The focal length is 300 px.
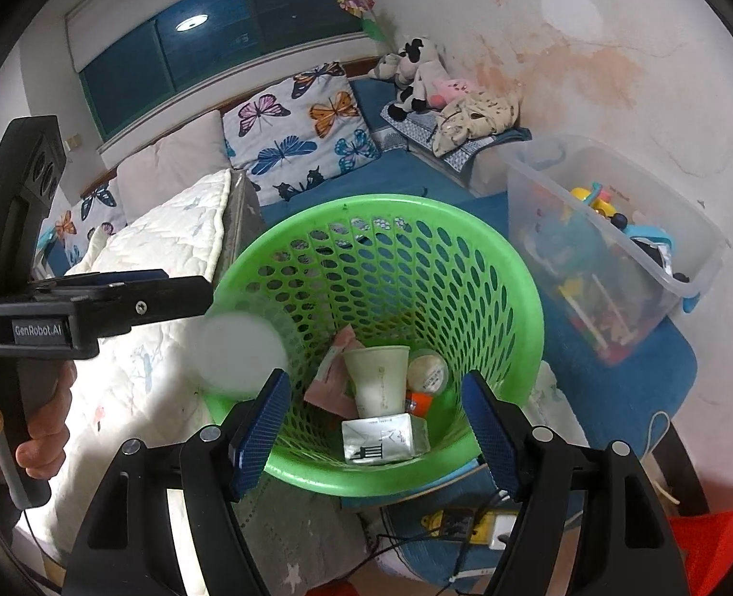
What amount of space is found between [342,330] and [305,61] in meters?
1.90

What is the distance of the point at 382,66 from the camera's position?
100.1 cm

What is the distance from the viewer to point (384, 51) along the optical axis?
52.63 inches

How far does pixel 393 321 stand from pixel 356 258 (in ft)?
0.39

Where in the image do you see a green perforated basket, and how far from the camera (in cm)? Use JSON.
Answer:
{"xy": [374, 213], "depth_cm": 30.4}

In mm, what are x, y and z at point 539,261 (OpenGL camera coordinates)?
(340, 73, -509)

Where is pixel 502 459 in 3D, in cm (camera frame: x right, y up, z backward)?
(4.0, -4.8, -7.1)

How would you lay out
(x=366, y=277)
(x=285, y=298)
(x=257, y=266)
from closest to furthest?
(x=257, y=266)
(x=285, y=298)
(x=366, y=277)

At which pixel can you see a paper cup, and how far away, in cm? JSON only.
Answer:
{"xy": [378, 377], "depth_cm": 32.1}

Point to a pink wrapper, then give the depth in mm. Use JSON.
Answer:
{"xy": [333, 382], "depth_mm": 328}

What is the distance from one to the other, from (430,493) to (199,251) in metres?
0.46

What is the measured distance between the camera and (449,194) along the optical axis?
0.86m

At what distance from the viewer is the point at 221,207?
394mm

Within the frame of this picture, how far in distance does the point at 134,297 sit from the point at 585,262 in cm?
53.7

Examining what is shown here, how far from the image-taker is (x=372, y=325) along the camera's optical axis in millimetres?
425

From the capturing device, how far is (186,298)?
114 millimetres

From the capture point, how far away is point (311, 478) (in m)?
0.14

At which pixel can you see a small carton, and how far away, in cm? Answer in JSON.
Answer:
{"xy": [383, 439], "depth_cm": 23.8}

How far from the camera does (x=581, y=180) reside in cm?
54.6

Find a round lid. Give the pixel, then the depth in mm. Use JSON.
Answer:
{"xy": [427, 370], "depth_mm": 375}

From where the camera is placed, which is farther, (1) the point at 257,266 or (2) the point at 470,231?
(1) the point at 257,266

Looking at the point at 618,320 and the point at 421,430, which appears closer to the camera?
the point at 421,430
